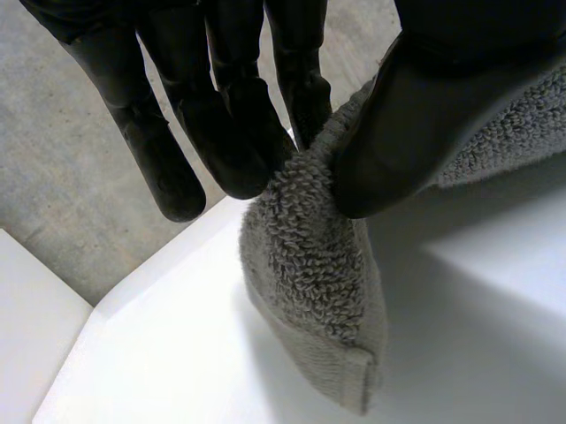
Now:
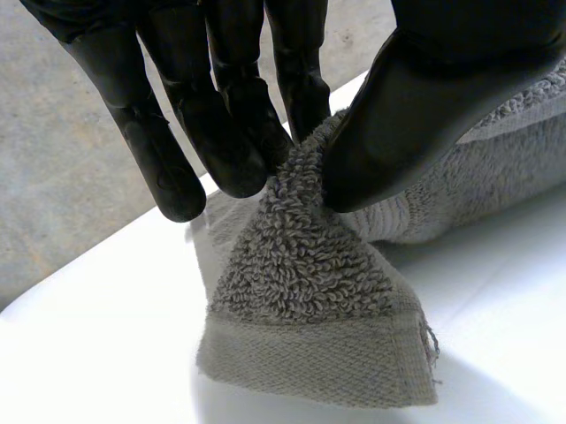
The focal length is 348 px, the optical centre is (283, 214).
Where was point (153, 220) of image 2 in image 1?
[226, 209]
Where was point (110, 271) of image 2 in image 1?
[186, 266]
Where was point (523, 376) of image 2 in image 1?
out of view
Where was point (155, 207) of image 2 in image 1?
[228, 194]
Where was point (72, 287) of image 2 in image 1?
[152, 283]
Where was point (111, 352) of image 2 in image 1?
[187, 364]
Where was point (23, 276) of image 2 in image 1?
[112, 271]
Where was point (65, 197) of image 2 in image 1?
[141, 191]
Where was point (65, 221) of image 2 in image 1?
[144, 215]
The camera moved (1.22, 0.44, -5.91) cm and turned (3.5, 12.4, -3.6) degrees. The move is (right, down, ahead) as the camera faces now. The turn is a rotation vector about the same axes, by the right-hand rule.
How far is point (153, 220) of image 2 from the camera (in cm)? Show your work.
Match in image 1: (226, 209)
Lens distortion: small
Corrected for the turn = (226, 209) rotated by (-3.5, -12.4, 3.6) degrees = (144, 224)
Disparity in x = 144 − 153 = -9 px, too small to triangulate
Depth by eye ≈ 53.4 cm
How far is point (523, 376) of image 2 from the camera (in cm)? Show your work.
Match in image 1: out of view, so can't triangulate
Depth by eye ≈ 15.0 cm
